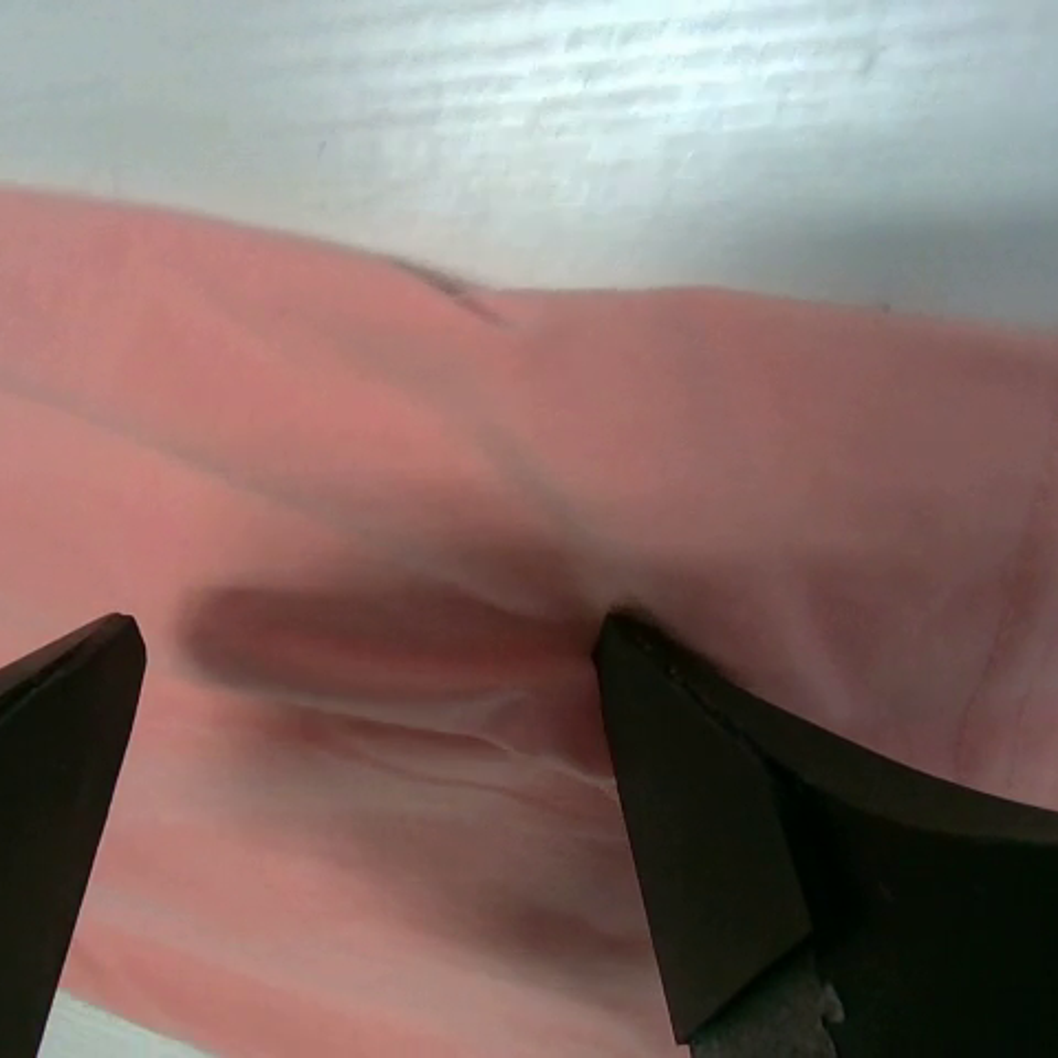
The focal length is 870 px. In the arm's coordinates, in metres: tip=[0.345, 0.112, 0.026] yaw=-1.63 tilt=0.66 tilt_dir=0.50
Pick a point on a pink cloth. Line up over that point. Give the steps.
Pink cloth: at (369, 490)
Spot straight below the gripper: (399, 609)
Offset right in the image ≈ -0.006 m
Offset up in the image ≈ 0.023 m
Image right, in the arm's axes = (cos(yaw), sin(yaw)) = (cos(-1.63), sin(-1.63)) = (-0.059, -0.998)
Image up, in the arm's axes = (-sin(yaw), cos(yaw)) = (0.998, -0.059)
Move = offset right * image right + offset up * image up = -0.006 * (-0.059, -0.998) + 0.023 * (0.998, -0.059) = (0.023, 0.005) m
Target = tip + move = (0.345, 0.112) + (0.023, 0.005) = (0.368, 0.117) m
Distance to move = sqrt(0.023^2 + 0.005^2) = 0.024 m
Lined up to begin with (within 0.02 m)? 0.024 >= 0.02, so no
